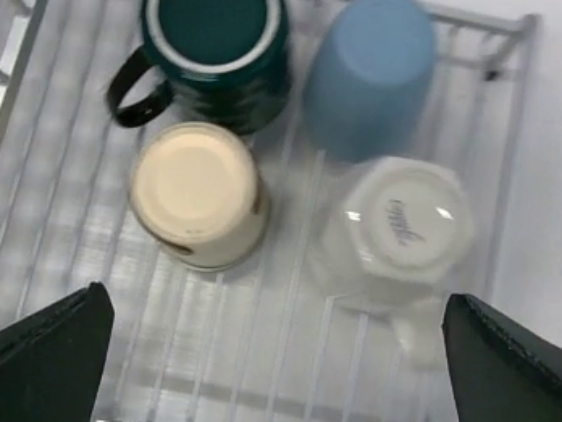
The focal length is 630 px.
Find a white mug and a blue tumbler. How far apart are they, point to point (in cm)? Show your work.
White mug: pixel (197, 193), depth ≈ 32.0 cm
Blue tumbler: pixel (370, 78), depth ≈ 31.3 cm
Difference in the image plane ≈ 10.3 cm
Depth difference = 32.0 - 31.3 = 0.7 cm
Straight-line distance = √(difference in the image plane² + depth difference²) = √(10.3² + 0.7²) = 10.3 cm
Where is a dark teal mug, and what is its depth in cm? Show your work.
Position in the image: (212, 15)
Edge pixels: (143, 36), (288, 44)
Span in pixels = √((288 - 143)² + (44 - 36)²) = 145 px
True span ≈ 7.7 cm
Depth = focal length · true span / span in pixels = 630 · 7.7 / 145 = 33.5 cm
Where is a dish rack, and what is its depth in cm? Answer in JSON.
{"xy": [15, 236], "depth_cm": 44.0}
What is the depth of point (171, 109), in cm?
46.1
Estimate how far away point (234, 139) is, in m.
0.328
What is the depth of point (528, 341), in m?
0.110
